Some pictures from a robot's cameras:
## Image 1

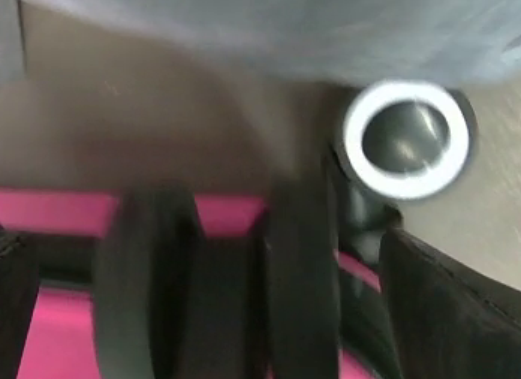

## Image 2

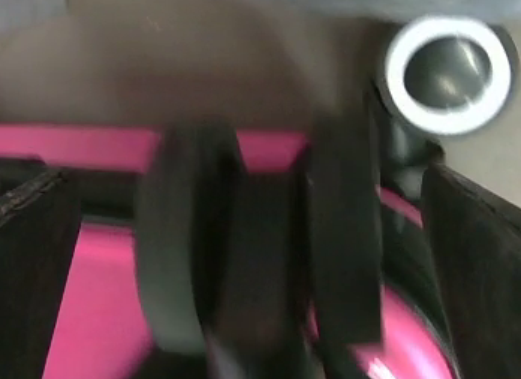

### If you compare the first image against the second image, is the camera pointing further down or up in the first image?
up

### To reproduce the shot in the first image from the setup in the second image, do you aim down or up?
up

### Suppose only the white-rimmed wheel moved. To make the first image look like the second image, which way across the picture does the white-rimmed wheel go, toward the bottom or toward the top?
toward the top

